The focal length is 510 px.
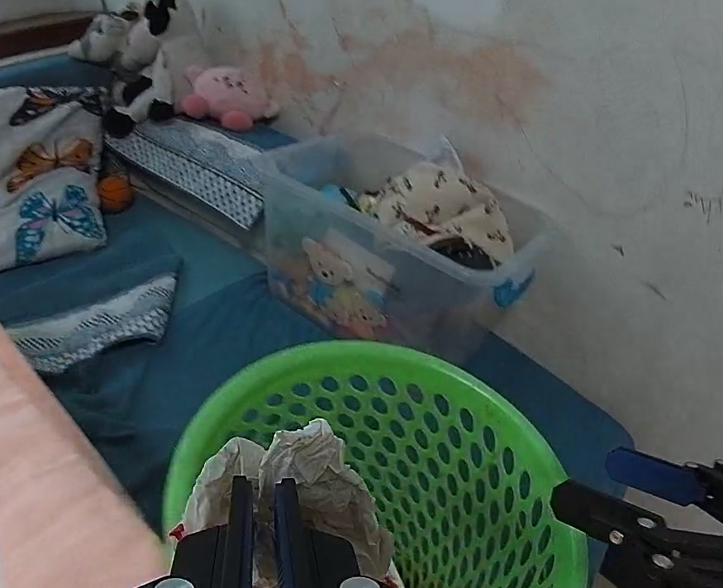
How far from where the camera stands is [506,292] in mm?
690

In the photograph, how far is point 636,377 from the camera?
802mm

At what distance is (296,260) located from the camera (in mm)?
834

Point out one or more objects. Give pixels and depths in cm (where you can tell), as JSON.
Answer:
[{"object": "green basket", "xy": [548, 547], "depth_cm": 30.4}, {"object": "crumpled paper wad", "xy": [308, 481]}]

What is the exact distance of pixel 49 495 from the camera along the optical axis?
226mm

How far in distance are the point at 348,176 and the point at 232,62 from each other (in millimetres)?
452

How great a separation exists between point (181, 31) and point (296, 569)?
1.244 meters

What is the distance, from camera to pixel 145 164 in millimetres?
1073

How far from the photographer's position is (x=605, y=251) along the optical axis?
783 millimetres

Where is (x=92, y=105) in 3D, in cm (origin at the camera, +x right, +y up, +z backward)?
(-61.4, 47.8, -104.3)

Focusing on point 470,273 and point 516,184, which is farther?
point 516,184

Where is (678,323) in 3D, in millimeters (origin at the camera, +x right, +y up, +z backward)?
(536, -28, -730)

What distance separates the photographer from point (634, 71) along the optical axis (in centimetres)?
64.4

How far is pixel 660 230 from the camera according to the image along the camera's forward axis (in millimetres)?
709

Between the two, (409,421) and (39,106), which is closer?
(409,421)

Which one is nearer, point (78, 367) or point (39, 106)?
point (78, 367)

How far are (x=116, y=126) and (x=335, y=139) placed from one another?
0.559 m

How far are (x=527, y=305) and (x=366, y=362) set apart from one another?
0.619m
